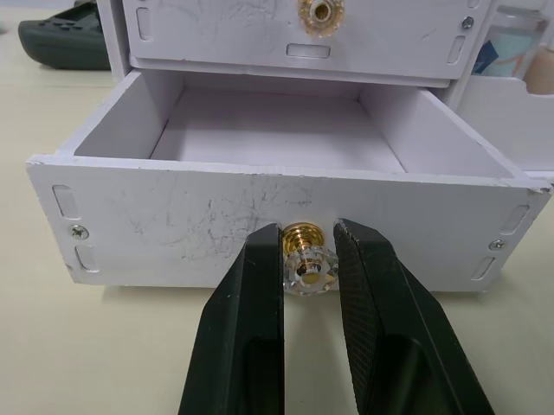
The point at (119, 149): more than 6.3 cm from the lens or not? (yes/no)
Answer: yes
